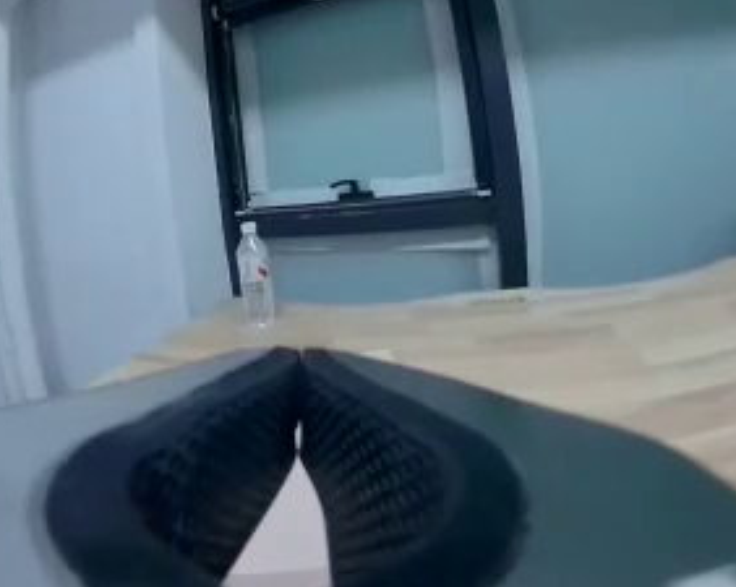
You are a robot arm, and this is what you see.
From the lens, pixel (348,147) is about 123.0 cm away.
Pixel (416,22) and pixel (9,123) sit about 146.7 cm from each other.
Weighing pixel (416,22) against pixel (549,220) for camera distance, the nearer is pixel (416,22).
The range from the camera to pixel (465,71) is 105.0 cm.
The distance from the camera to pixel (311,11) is 107.4 cm.
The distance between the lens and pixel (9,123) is 94.0 cm.
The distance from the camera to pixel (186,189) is 109.8 cm.
